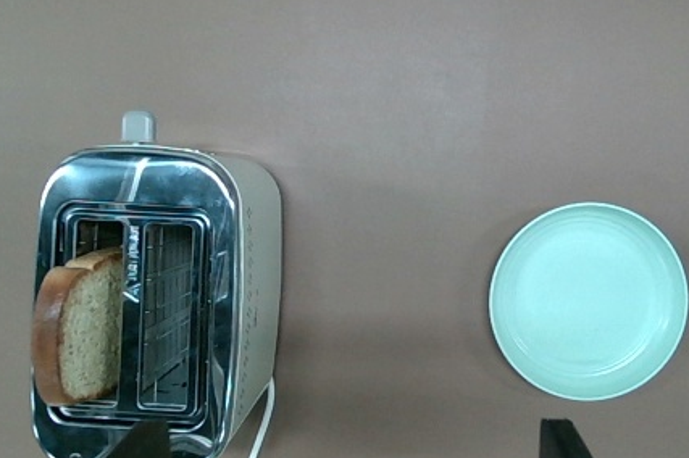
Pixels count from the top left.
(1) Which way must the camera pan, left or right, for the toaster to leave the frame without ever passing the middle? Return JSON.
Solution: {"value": "right"}
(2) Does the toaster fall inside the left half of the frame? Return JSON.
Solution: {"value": "yes"}
